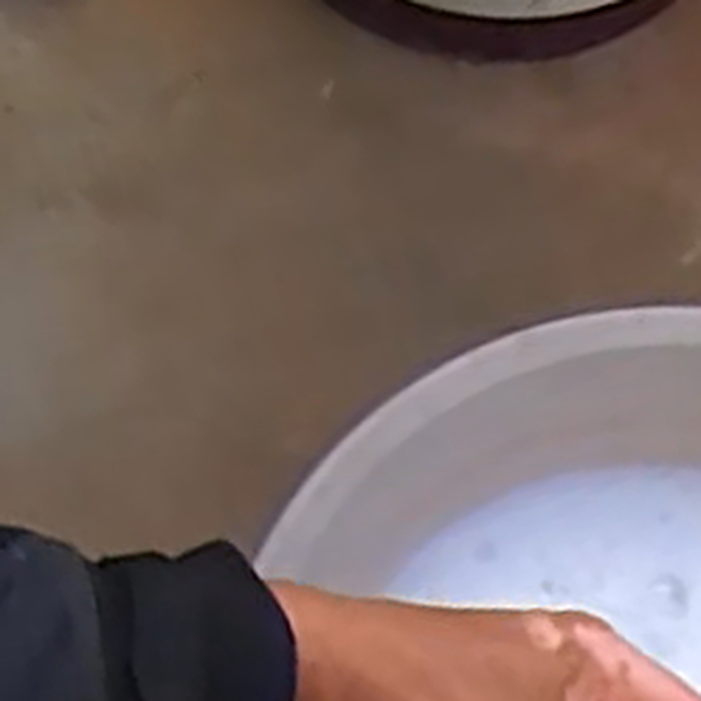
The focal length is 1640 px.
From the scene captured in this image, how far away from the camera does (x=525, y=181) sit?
0.858 meters

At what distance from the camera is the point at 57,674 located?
0.466m

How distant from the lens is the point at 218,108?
0.878m

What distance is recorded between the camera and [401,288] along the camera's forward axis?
2.725ft

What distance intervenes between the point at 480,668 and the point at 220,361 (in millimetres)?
329

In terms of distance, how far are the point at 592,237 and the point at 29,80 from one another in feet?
1.045

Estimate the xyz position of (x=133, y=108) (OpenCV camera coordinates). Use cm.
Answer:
(-11.8, -13.2, 88.3)

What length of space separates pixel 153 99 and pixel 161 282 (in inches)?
4.55

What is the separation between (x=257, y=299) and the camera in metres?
0.831

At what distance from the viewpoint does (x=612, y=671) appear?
0.529 m

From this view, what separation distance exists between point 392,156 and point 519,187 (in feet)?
0.226

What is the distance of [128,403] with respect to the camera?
2.648ft

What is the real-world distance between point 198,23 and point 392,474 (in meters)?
0.345

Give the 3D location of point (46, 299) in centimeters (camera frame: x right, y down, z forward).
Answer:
(-15.5, -2.6, 83.4)

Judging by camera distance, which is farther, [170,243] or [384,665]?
[170,243]

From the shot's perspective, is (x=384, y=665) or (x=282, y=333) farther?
(x=282, y=333)

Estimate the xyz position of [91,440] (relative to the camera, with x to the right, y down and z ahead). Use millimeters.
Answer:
(-125, 43, 792)

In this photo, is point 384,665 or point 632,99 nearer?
point 384,665

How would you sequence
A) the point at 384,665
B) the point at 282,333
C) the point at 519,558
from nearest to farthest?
1. the point at 384,665
2. the point at 519,558
3. the point at 282,333

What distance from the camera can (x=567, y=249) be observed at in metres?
0.843

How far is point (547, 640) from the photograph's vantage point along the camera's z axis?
1.727 ft

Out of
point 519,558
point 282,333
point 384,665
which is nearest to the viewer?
point 384,665

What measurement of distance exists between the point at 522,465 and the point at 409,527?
0.188ft
